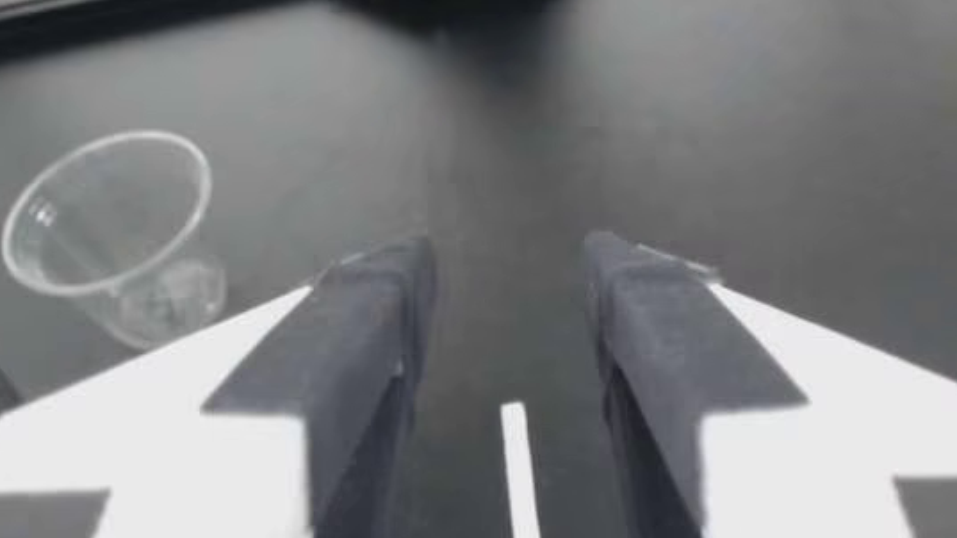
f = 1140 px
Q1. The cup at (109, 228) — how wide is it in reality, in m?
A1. It's about 0.082 meters across.

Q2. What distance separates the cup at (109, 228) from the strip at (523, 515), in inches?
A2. Around 9.8 inches, point to point.

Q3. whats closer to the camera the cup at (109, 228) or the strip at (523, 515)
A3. The strip, by the look of it.

